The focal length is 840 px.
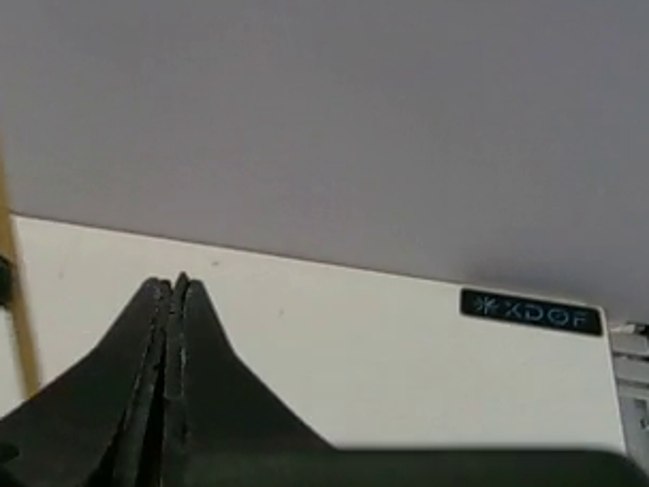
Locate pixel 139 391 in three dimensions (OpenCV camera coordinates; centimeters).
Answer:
(-2.1, 1.7, 9.2)

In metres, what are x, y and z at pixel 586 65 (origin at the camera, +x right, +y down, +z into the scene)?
(0.176, -0.122, 0.592)

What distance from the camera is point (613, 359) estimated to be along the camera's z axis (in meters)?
0.69

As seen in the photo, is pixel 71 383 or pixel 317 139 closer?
pixel 71 383

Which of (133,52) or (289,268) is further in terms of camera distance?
(289,268)

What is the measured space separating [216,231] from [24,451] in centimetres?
66.7

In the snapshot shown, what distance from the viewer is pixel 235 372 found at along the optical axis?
0.329 ft

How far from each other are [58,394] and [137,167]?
2.072ft

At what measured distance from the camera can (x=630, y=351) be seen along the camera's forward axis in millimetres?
708

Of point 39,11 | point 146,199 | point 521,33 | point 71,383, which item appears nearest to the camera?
point 71,383

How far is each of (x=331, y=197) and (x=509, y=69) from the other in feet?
0.57

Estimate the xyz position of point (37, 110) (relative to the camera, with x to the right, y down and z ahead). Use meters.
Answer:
(-0.243, -0.113, 0.679)

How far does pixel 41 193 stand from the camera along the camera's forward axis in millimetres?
737

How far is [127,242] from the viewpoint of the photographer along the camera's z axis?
2.427ft

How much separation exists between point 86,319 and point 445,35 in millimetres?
352

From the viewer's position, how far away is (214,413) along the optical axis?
0.285 feet

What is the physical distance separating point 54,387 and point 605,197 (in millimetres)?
614

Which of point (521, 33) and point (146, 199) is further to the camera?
point (146, 199)

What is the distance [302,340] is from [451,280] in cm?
14.6

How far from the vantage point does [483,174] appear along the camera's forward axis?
65.9 cm

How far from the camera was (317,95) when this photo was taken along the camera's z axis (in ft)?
2.08

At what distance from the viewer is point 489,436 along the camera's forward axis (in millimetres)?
611

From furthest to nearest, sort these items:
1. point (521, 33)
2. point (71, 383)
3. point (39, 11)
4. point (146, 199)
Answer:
point (146, 199)
point (39, 11)
point (521, 33)
point (71, 383)
